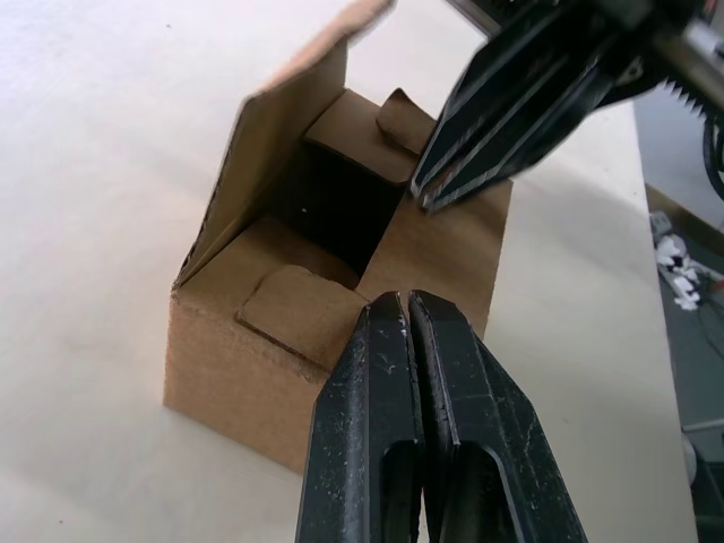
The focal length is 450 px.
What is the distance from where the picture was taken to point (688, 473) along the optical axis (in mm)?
191

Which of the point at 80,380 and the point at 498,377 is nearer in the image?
the point at 498,377

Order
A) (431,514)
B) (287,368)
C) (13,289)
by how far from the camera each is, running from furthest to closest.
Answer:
(13,289)
(287,368)
(431,514)

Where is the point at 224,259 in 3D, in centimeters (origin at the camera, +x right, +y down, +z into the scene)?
(-3.1, -0.3, 9.9)

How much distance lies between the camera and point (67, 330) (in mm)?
130

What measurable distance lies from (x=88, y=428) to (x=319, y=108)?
0.107 m

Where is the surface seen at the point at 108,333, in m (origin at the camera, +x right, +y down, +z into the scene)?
(-0.077, 0.019, 0.134)

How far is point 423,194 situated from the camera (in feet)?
0.357

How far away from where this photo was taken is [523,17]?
113 millimetres

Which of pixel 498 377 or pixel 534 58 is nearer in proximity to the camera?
pixel 498 377

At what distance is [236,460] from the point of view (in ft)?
0.401

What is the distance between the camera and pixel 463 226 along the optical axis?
127 millimetres

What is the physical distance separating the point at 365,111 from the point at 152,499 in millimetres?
125

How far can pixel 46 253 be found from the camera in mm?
142

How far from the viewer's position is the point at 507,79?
0.112m

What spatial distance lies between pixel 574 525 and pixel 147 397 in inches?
4.47

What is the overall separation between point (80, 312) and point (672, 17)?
0.182 meters

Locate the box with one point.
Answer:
[339, 209]
